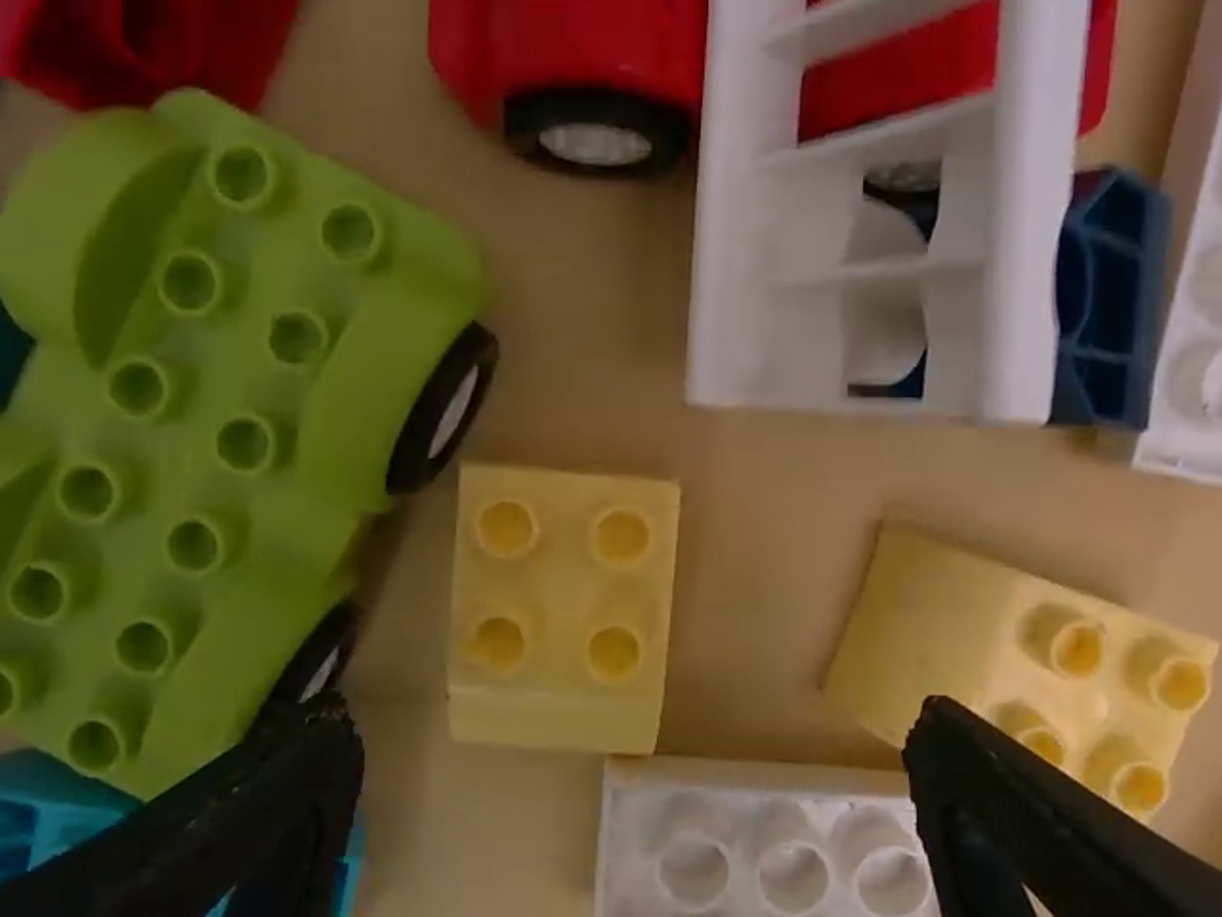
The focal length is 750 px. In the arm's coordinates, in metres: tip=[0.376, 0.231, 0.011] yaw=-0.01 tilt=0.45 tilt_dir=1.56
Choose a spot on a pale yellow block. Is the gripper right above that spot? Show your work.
Pale yellow block: pixel (564, 610)
Going straight down, the gripper lands at: (631, 700)
Error right in the picture ≈ -0.009 m
Error up in the picture ≈ 0.014 m
Picture right, in the arm's axes = (cos(yaw), sin(yaw)) = (cos(-0.01), sin(-0.01)) = (1.000, -0.010)
Picture up, in the arm's axes = (-sin(yaw), cos(yaw)) = (0.010, 1.000)
Move = error right × picture right + error up × picture up = -0.009 × (1.000, -0.010) + 0.014 × (0.010, 1.000) = (-0.009, 0.014) m
Target = tip + move = (0.376, 0.231) + (-0.009, 0.014) = (0.367, 0.245) m
Distance to move = √((-0.009)² + 0.014²) = 0.017 m
Lined up (within 0.02 m)? 0.017 < 0.02, so yes
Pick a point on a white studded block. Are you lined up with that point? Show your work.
White studded block: pixel (764, 853)
Going straight down, the gripper lands at: (631, 700)
Error right in the picture ≈ 0.021 m
Error up in the picture ≈ -0.028 m
Picture right, in the arm's axes = (cos(yaw), sin(yaw)) = (cos(-0.01), sin(-0.01)) = (1.000, -0.010)
Picture up, in the arm's axes = (-sin(yaw), cos(yaw)) = (0.010, 1.000)
Move = error right × picture right + error up × picture up = 0.021 × (1.000, -0.010) + (-0.028) × (0.010, 1.000) = (0.021, -0.028) m
Target = tip + move = (0.376, 0.231) + (0.021, -0.028) = (0.397, 0.203) m
Distance to move = √(0.021² + (-0.028)²) = 0.035 m
Lined up (within 0.02 m)? 0.035 ≥ 0.02, so no
